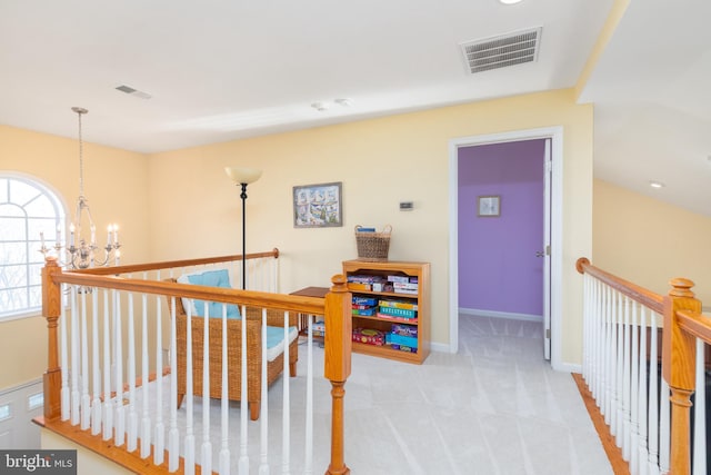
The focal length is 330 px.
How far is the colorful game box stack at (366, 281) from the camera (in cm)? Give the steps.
Opposite edges: (347, 280), (385, 284)
Real size: about 37.8 cm
Apparent size = sqrt((385 - 347)^2 + (284 - 280)^2) = 38 px
Depth = focal length * real size / apparent size = 330 * 37.8 / 38 = 328.3 cm
